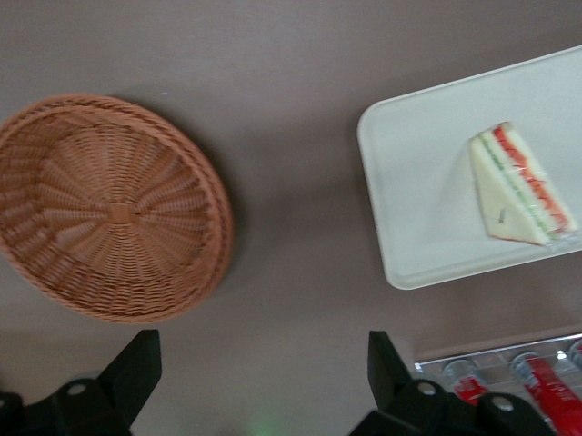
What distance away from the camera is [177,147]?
14.71 inches

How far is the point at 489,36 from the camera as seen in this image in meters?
0.39

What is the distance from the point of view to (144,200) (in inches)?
17.80

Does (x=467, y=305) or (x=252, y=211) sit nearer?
(x=252, y=211)

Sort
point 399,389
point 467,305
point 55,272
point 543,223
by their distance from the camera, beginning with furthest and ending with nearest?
point 467,305 → point 55,272 → point 543,223 → point 399,389

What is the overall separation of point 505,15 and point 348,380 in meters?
0.55

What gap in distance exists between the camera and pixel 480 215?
47.0 cm

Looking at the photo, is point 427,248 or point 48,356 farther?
point 48,356

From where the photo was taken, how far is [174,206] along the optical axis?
1.485ft

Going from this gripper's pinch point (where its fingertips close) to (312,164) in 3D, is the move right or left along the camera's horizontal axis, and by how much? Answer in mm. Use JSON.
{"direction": "right", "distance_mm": 36}

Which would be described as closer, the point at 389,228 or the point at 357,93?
the point at 357,93

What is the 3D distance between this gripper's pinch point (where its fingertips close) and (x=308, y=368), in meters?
0.46

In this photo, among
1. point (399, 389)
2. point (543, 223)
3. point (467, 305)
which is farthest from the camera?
point (467, 305)

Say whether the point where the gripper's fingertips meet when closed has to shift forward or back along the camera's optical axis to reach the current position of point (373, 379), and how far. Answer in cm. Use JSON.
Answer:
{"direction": "back", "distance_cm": 2.7}

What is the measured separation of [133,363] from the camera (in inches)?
4.80

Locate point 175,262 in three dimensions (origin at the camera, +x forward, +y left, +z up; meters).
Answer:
(0.487, 0.164, -0.054)

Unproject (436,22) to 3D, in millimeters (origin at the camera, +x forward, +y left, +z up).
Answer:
(381, -155, 218)

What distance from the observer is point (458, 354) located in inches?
22.27

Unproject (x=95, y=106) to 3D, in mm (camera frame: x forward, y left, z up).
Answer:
(360, 204, 119)

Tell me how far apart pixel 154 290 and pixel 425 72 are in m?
0.45

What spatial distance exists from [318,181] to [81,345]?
0.46m

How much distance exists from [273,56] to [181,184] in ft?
0.61

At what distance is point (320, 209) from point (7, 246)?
15.35 inches

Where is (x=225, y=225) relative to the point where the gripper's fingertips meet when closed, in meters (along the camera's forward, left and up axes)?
(0.251, 0.068, 0.049)

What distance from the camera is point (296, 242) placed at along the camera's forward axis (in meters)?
0.49

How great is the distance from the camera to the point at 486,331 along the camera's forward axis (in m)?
0.55

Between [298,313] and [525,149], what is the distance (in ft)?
1.20
